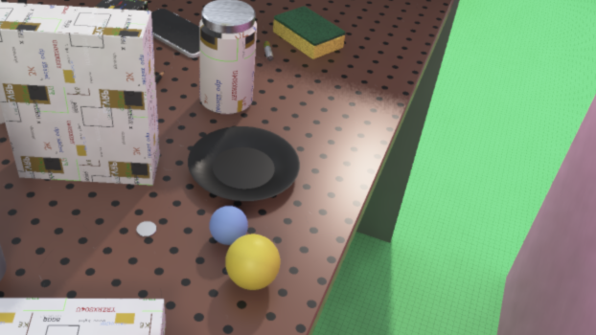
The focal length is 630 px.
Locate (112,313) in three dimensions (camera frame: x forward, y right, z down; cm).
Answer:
(58.0, -17.2, 13.5)

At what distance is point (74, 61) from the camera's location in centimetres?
64.2

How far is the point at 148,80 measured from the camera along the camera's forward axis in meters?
0.677

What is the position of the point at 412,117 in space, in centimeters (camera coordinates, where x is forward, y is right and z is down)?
(144.9, 25.8, -11.5)

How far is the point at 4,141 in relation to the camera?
797 millimetres

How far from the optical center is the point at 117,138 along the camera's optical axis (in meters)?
0.712

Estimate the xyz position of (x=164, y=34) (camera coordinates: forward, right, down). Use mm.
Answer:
(1011, -218, -217)

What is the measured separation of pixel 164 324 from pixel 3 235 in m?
0.224

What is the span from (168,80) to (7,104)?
29.1 cm

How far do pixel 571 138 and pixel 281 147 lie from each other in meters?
1.614

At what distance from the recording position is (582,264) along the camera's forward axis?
99.1 centimetres

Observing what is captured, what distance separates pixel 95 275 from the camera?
657 millimetres

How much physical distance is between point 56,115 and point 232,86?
246 millimetres

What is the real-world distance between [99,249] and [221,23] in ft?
1.034

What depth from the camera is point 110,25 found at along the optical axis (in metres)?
0.638

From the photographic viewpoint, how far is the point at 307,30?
101.7cm

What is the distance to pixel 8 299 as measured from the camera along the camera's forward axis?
579mm
